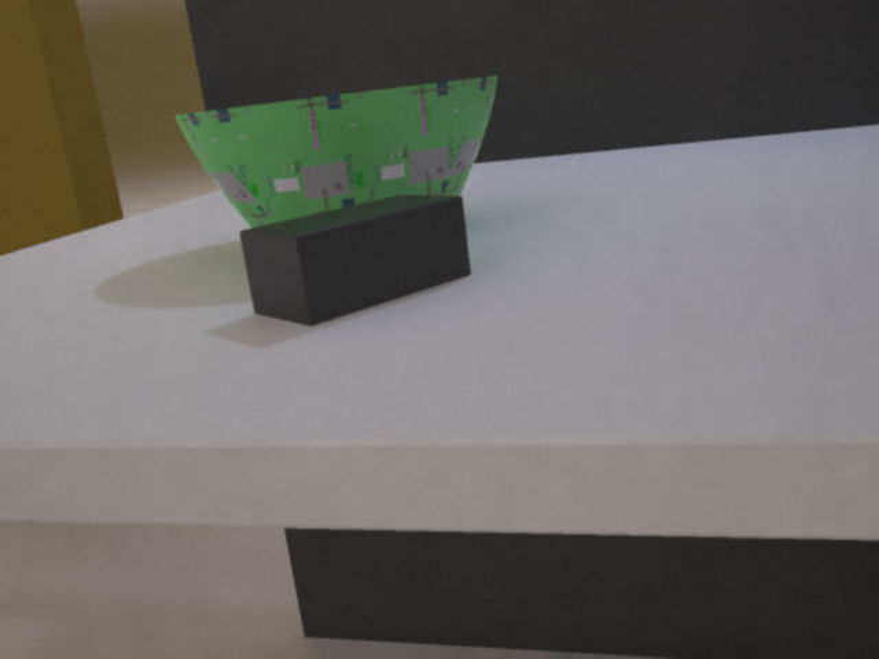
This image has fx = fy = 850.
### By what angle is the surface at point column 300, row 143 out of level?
69 deg.

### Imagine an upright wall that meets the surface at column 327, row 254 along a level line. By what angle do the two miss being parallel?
0 deg.

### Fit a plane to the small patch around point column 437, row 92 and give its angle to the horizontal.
76 deg.

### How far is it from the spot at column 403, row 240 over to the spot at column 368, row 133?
99 millimeters.

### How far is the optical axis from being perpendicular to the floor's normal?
16 deg.

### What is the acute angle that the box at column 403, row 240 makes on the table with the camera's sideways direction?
42 deg.

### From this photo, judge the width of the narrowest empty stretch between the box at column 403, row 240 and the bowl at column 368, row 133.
37 millimeters.

